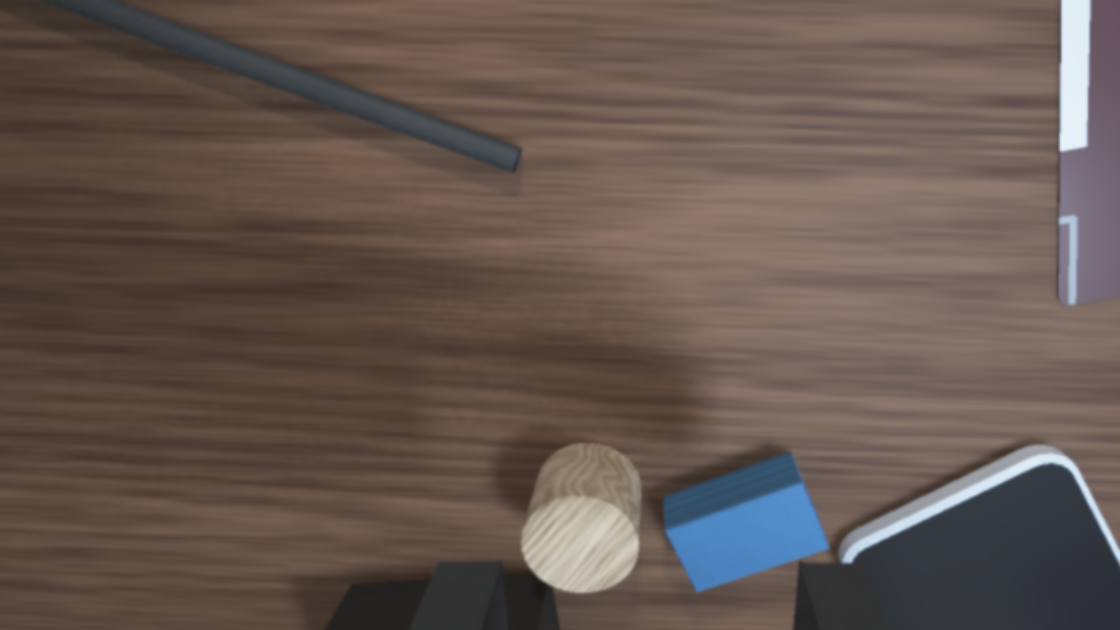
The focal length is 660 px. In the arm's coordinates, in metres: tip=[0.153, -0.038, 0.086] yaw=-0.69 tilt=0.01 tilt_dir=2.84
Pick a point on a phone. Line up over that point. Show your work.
Phone: pixel (1012, 583)
Going straight down, the gripper lands at: (652, 440)
Error right in the image ≈ 0.112 m
Error up in the image ≈ -0.045 m
Image right, in the arm's axes = (cos(yaw), sin(yaw)) = (cos(-0.69), sin(-0.69)) = (0.771, -0.637)
Image up, in the arm's axes = (-sin(yaw), cos(yaw)) = (0.637, 0.771)
Move = error right * image right + error up * image up = 0.112 * (0.771, -0.637) + (-0.045) * (0.637, 0.771) = (0.058, -0.106) m
Target = tip + move = (0.153, -0.038) + (0.058, -0.106) = (0.211, -0.144) m
Distance to move = sqrt(0.058^2 + (-0.106)^2) = 0.121 m
Lined up before moving (within 0.02 m)? 0.121 >= 0.02, so no
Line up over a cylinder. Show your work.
Cylinder: pixel (583, 518)
Going straight down, the gripper lands at: (652, 440)
Error right in the image ≈ -0.018 m
Error up in the image ≈ -0.007 m
Image right, in the arm's axes = (cos(yaw), sin(yaw)) = (cos(-0.69), sin(-0.69)) = (0.771, -0.637)
Image up, in the arm's axes = (-sin(yaw), cos(yaw)) = (0.637, 0.771)
Move = error right * image right + error up * image up = -0.018 * (0.771, -0.637) + (-0.007) * (0.637, 0.771) = (-0.018, 0.006) m
Target = tip + move = (0.153, -0.038) + (-0.018, 0.006) = (0.135, -0.032) m
Distance to move = sqrt((-0.018)^2 + 0.006^2) = 0.019 m
Lined up before moving (within 0.02 m)? 0.019 < 0.02, so yes
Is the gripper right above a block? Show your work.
Block: pixel (744, 522)
Going straight down, the gripper lands at: (652, 440)
Error right in the image ≈ 0.026 m
Error up in the image ≈ -0.016 m
Image right, in the arm's axes = (cos(yaw), sin(yaw)) = (cos(-0.69), sin(-0.69)) = (0.771, -0.637)
Image up, in the arm's axes = (-sin(yaw), cos(yaw)) = (0.637, 0.771)
Move = error right * image right + error up * image up = 0.026 * (0.771, -0.637) + (-0.016) * (0.637, 0.771) = (0.010, -0.029) m
Target = tip + move = (0.153, -0.038) + (0.010, -0.029) = (0.163, -0.067) m
Distance to move = sqrt(0.010^2 + (-0.029)^2) = 0.031 m
Lined up (within 0.02 m)? 0.031 >= 0.02, so no
